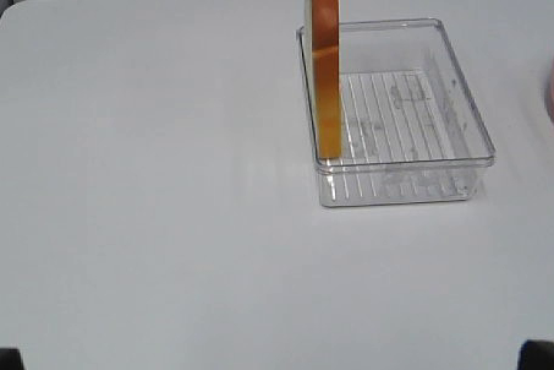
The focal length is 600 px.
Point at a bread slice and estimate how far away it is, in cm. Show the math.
Pixel: (319, 45)
Endpoints: (306, 61), (338, 60)
Size in pixels = sqrt((338 - 306)^2 + (61 - 60)^2) = 32 px
True size ≈ 2.5 cm
Distance = focal length * true size / size in pixels = 600 * 2.5 / 32 = 46.9 cm
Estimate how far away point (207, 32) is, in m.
0.645
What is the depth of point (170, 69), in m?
0.603
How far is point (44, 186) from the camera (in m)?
0.500
